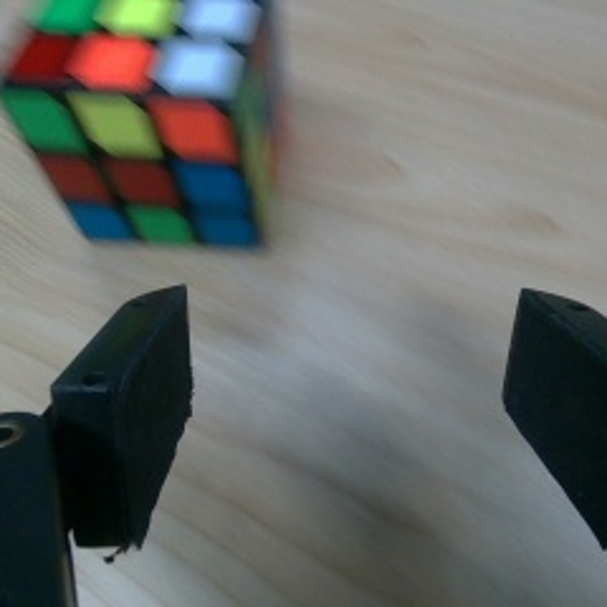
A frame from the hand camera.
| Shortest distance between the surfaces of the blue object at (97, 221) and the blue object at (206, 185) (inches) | 0.9 inches |
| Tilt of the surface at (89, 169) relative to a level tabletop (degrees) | 89° |
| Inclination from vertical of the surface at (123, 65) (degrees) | 89° |
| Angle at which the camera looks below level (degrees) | 60° |
